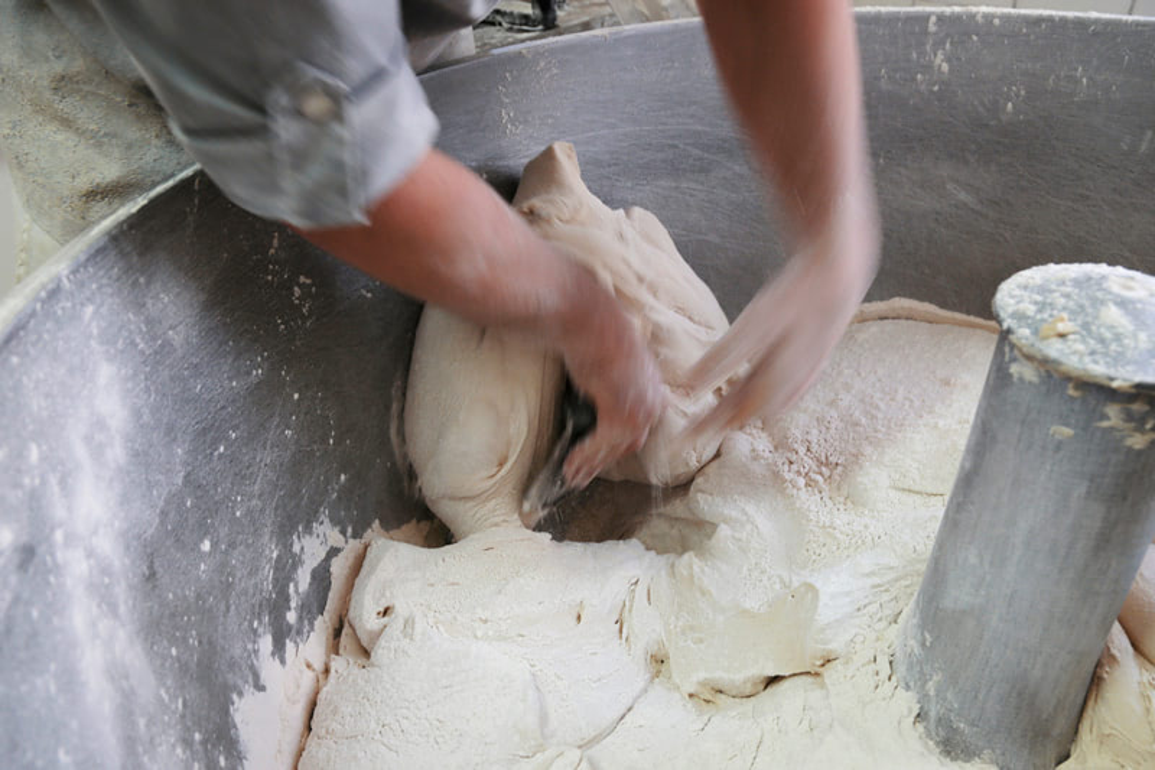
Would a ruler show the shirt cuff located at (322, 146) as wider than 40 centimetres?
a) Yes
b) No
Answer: b
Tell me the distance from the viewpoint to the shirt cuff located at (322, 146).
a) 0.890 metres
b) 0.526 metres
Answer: a
